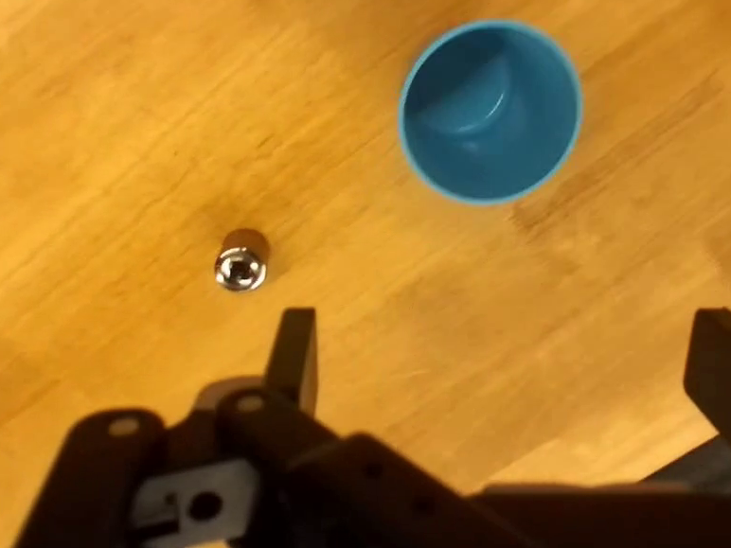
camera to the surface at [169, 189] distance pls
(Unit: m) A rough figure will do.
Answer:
0.38 meters
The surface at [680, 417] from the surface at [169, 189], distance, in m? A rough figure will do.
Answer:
0.35 meters
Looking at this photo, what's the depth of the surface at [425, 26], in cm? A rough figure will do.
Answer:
35 centimeters
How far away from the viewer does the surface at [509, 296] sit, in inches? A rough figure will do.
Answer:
16 inches
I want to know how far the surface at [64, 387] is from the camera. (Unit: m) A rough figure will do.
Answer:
0.43 meters
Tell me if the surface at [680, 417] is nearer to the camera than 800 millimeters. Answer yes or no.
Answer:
yes
